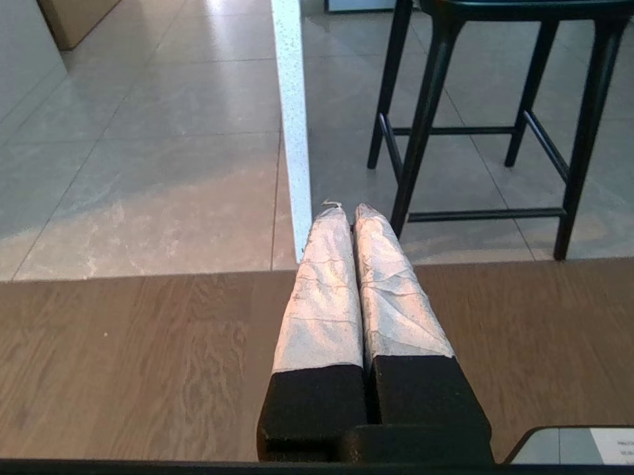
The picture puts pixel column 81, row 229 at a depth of 1123 mm.
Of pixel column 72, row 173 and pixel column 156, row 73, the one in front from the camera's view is pixel column 72, row 173.
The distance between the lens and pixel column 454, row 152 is 1324 mm.
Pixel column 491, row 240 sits 1057 mm from the camera.
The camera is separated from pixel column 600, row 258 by 1007 mm.
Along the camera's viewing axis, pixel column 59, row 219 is 1156 mm out.
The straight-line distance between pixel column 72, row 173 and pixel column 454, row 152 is 1171 mm.
